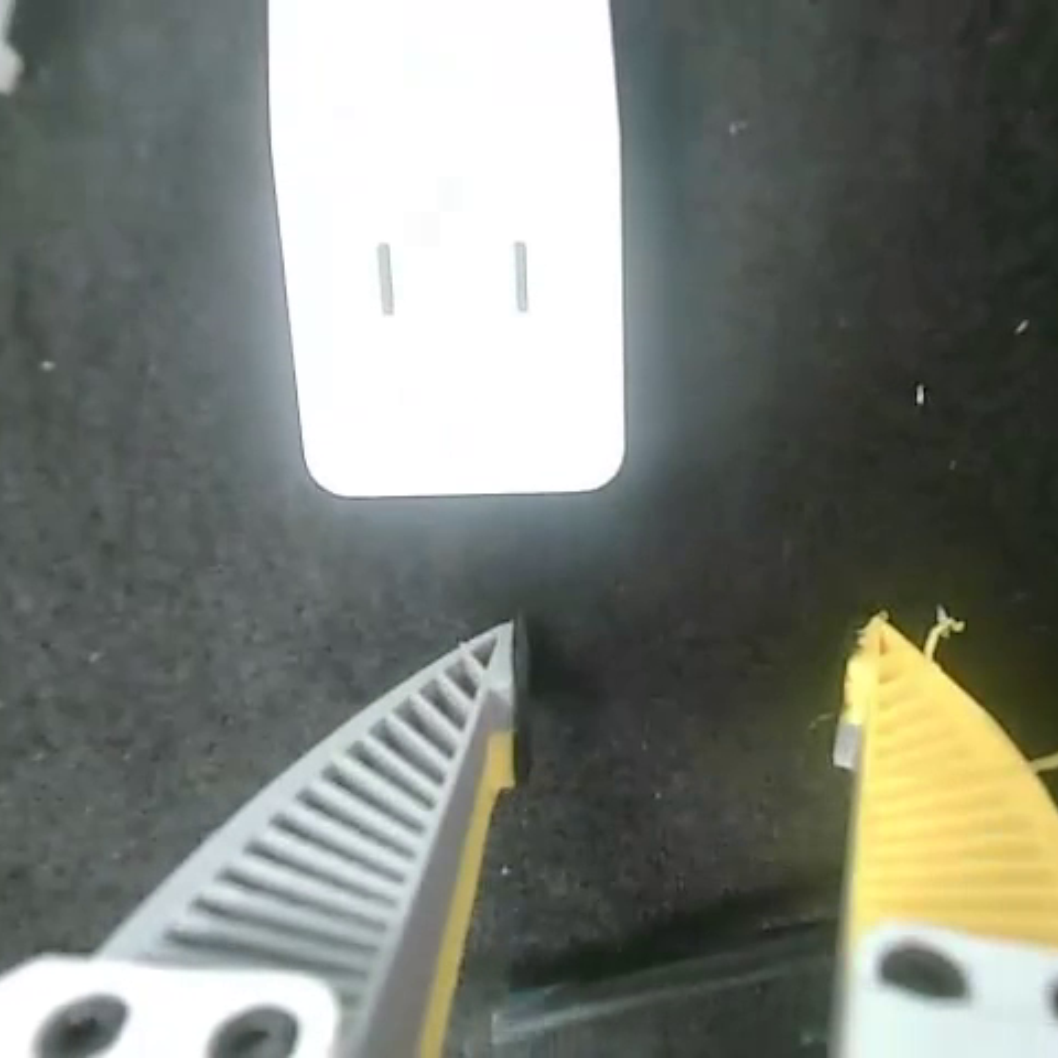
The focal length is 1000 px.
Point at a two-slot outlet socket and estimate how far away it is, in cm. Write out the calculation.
Location: (457, 243)
Edges: (283, 250), (620, 243)
Apparent span = √((620 - 283)² + (250 - 243)²) = 337 px
Actual span ≈ 3.3 cm
Depth = focal length × actual span / apparent span = 1000 × 3.3 / 337 = 9.8 cm
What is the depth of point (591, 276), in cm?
10.0
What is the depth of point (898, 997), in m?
0.071
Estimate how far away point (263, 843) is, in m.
0.088
